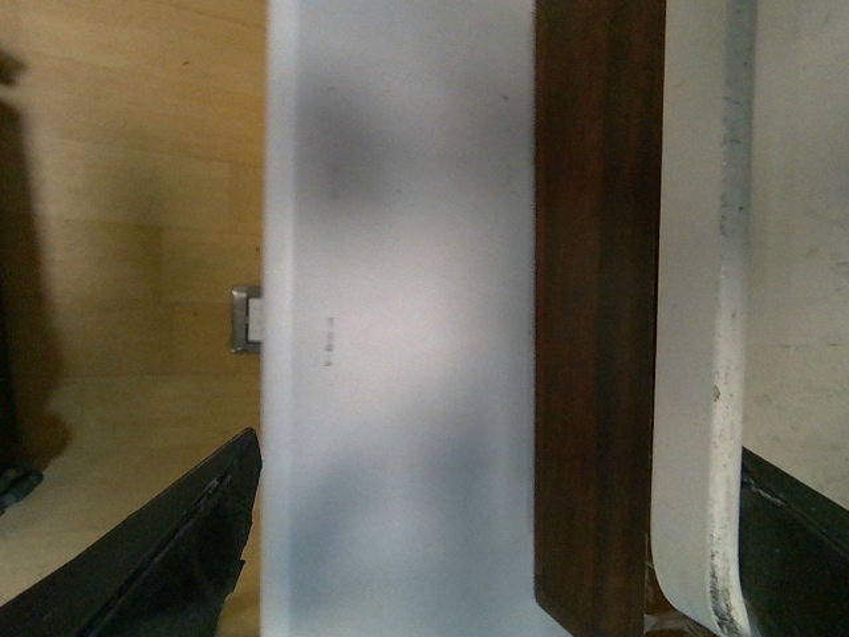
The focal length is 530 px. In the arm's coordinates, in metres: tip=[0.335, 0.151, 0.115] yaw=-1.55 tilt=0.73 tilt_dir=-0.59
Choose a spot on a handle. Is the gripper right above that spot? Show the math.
Handle: pixel (697, 333)
Where the gripper would land: (295, 391)
Gap right in the picture ≈ 0.026 m
Gap up in the picture ≈ 0.021 m
Picture right, in the arm's axes = (cos(yaw), sin(yaw)) = (cos(-1.55), sin(-1.55)) = (0.021, -1.000)
Picture up, in the arm's axes = (-sin(yaw), cos(yaw)) = (1.000, 0.021)
Move = gap right × picture right + gap up × picture up = 0.026 × (0.021, -1.000) + 0.021 × (1.000, 0.021) = (0.022, -0.026) m
New position = tip + move = (0.335, 0.151) + (0.022, -0.026) = (0.357, 0.125) m
Distance to move = √(0.022² + (-0.026)²) = 0.034 m
Lined up (within 0.02 m)? 0.034 ≥ 0.02, so no
